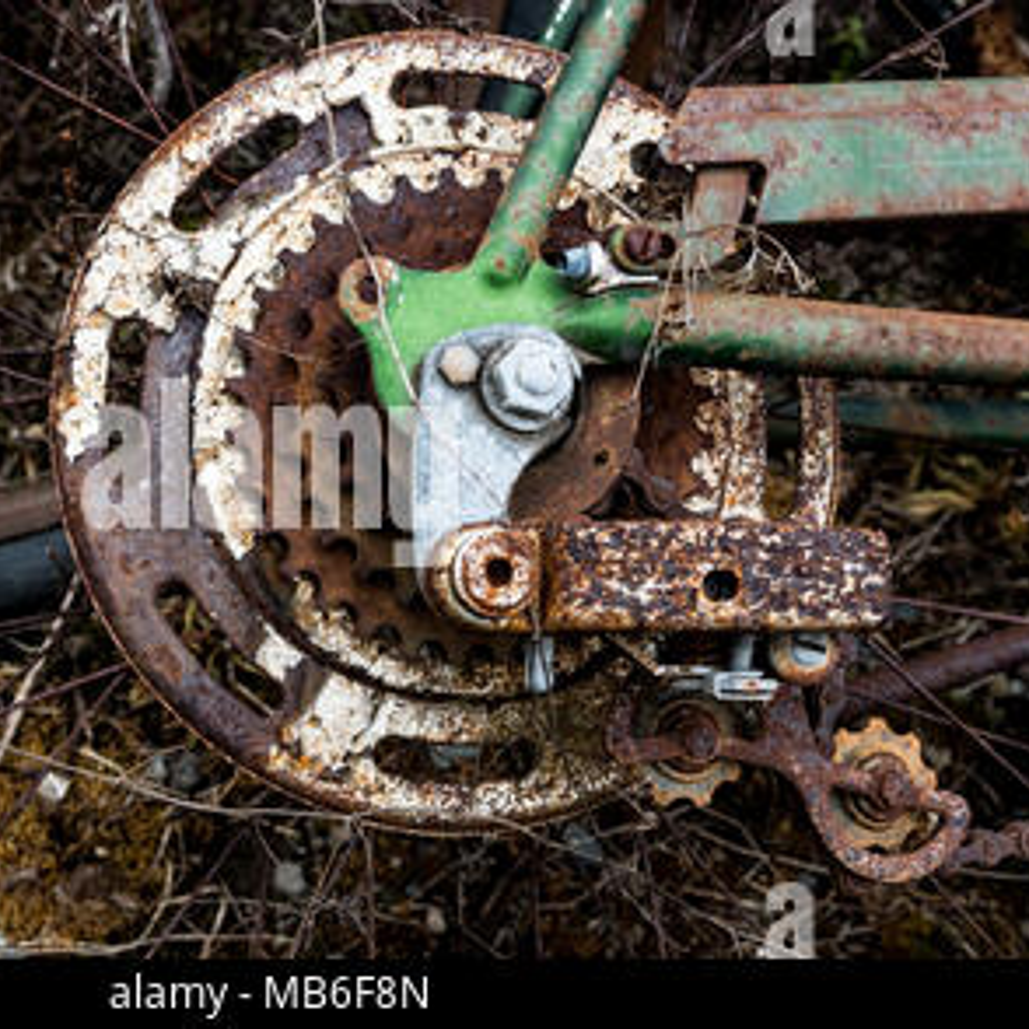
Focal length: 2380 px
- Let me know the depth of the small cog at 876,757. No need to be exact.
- Roughly 23 inches.
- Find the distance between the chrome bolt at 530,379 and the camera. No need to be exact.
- That's 22 inches.
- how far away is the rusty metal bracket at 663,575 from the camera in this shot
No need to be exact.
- Roughly 21 inches from the viewpoint.
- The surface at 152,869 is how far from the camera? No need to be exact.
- That's 28 inches.
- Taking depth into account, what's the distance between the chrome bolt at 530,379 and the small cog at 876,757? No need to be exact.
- About 5 inches apart.
